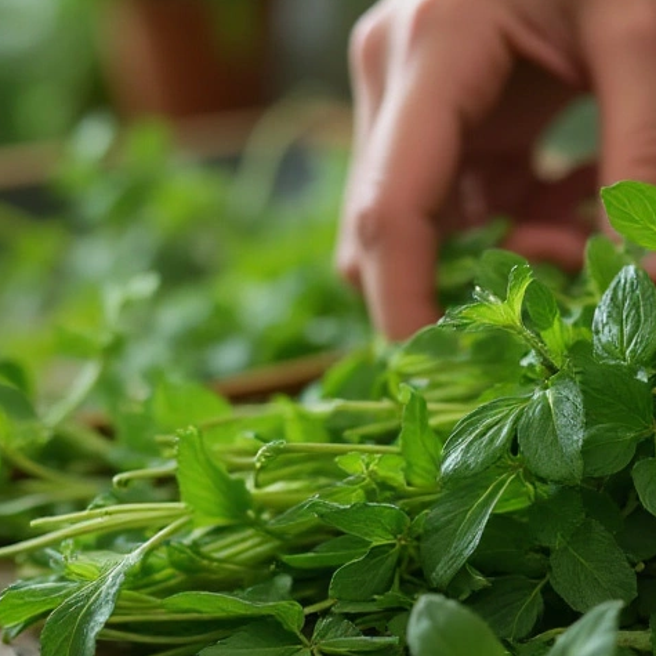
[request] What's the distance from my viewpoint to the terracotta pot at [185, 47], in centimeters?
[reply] 167.1 centimeters
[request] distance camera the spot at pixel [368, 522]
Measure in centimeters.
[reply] 61.9 centimeters
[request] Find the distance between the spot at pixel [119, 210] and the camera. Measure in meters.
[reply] 1.019 meters
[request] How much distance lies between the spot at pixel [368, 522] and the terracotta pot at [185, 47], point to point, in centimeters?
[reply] 109.9 centimeters
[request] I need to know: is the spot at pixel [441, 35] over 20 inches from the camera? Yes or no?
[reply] yes
